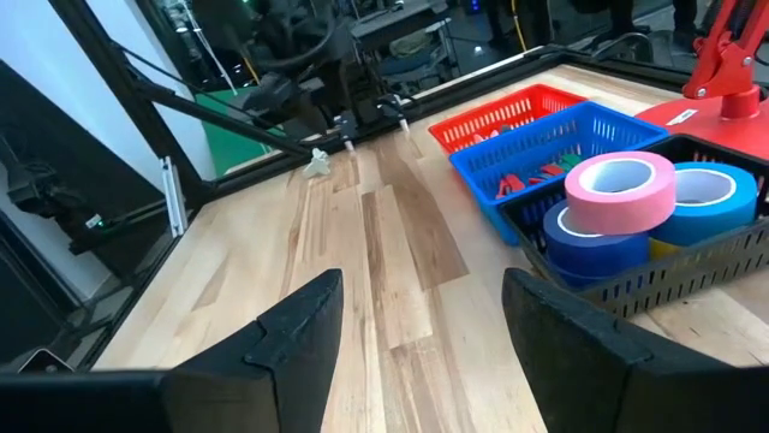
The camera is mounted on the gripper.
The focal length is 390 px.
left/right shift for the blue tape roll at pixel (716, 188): right: 19.4 cm
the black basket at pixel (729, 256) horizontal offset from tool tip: right: 18.0 cm
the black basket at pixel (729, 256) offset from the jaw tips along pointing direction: 10.1 cm
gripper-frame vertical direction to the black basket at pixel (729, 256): down
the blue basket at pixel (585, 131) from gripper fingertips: 35.8 cm
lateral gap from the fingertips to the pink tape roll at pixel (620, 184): right: 13.7 cm
